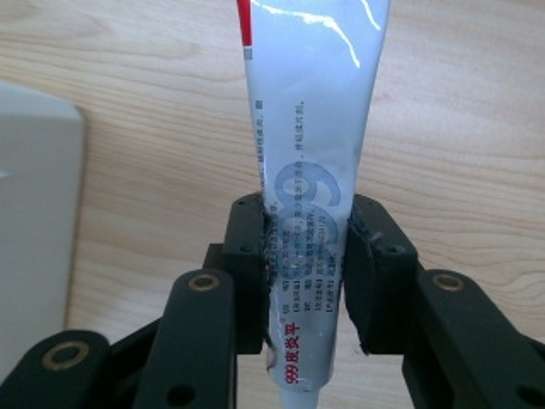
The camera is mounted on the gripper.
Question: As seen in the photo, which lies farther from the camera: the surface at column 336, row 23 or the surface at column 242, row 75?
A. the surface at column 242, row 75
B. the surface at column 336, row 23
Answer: A.

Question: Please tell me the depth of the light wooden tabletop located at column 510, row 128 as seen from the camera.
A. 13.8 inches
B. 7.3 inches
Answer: B.

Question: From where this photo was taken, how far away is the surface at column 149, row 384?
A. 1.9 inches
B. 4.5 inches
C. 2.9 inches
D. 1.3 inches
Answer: A.

